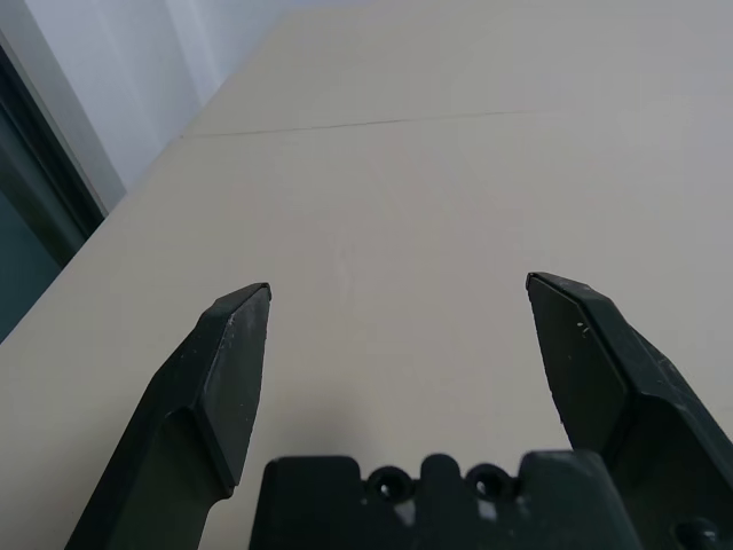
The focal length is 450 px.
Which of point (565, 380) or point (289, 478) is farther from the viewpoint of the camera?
point (565, 380)

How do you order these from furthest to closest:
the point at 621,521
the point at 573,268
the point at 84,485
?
the point at 573,268
the point at 84,485
the point at 621,521

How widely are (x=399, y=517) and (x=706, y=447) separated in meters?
0.047

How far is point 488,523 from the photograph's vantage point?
2.17 inches

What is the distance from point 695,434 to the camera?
0.223 feet

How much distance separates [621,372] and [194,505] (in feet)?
0.265

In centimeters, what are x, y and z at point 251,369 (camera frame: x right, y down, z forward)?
(-2.9, 2.2, 10.6)

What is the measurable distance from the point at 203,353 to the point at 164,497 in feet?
0.085

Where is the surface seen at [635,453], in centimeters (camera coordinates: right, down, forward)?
(4.6, 3.1, 7.9)

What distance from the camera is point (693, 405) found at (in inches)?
2.86

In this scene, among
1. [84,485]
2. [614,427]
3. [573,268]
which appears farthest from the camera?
[573,268]

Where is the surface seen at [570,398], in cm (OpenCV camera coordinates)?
(4.3, 2.7, 9.8)

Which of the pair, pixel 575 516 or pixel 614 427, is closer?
pixel 575 516

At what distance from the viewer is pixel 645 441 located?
0.254ft

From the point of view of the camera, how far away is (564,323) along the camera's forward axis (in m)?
0.102

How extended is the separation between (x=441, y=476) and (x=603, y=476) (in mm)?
22

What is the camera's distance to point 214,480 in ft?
0.285

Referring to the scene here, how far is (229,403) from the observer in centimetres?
9.0

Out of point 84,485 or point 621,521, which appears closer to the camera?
point 621,521

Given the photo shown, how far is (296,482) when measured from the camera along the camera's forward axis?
0.061 m

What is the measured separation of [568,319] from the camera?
100mm

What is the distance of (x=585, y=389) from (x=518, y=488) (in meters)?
0.039

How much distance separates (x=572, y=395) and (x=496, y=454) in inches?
4.23
